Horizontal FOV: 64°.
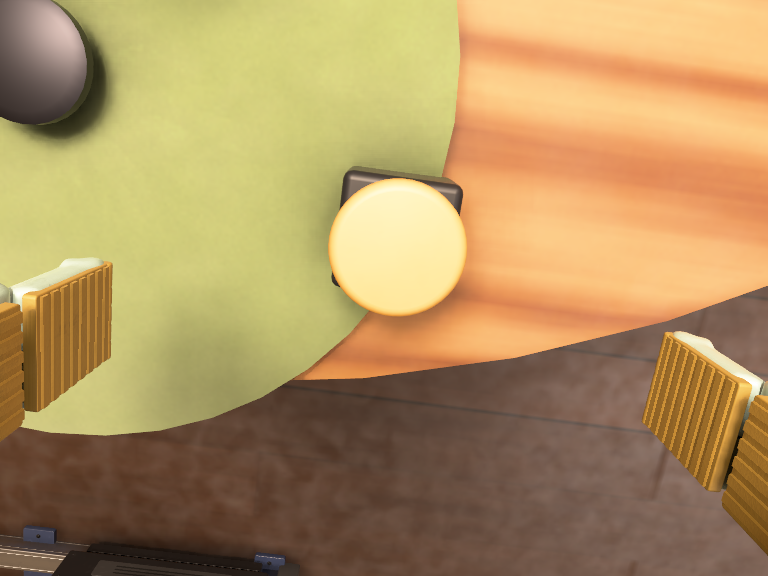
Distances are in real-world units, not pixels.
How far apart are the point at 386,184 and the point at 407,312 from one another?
0.048 meters

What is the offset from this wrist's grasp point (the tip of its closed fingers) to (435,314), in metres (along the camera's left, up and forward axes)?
(-0.025, 0.005, 0.105)

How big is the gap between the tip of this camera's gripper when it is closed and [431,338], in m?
0.110

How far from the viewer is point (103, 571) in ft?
3.512

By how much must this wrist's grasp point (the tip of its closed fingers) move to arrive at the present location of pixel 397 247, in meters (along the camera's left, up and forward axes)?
(-0.004, 0.033, 0.025)

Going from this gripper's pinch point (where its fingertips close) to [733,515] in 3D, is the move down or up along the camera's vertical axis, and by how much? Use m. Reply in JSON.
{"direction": "down", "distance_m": 0.039}

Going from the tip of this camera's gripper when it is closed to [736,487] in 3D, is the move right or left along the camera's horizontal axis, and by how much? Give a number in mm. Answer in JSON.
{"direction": "right", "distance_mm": 87}

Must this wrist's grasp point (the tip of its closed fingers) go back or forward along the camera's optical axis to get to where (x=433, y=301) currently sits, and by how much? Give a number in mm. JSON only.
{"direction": "forward", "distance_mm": 30}

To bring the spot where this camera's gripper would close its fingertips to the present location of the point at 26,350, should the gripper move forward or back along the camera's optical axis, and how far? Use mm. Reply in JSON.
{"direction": "back", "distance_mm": 44}

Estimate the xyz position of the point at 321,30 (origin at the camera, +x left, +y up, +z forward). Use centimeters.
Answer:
(2.7, 11.1, 26.3)

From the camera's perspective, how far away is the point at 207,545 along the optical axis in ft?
3.935

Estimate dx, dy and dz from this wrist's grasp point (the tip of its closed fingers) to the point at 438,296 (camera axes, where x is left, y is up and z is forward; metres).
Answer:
(-0.020, 0.015, 0.030)

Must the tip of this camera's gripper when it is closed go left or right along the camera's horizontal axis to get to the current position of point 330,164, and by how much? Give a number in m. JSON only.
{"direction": "left", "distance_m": 0.025}

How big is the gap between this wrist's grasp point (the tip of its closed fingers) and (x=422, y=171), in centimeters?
10.8

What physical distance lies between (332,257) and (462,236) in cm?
4.8

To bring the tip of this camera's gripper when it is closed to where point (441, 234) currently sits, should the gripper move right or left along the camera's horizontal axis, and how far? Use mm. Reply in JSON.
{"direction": "right", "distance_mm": 20}

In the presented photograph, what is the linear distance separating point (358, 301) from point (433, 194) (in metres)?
0.049

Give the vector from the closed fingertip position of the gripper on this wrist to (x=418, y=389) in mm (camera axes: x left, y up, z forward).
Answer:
(-62, -168, 918)

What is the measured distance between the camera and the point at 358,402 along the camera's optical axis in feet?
3.685

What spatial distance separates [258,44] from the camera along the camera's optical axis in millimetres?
264
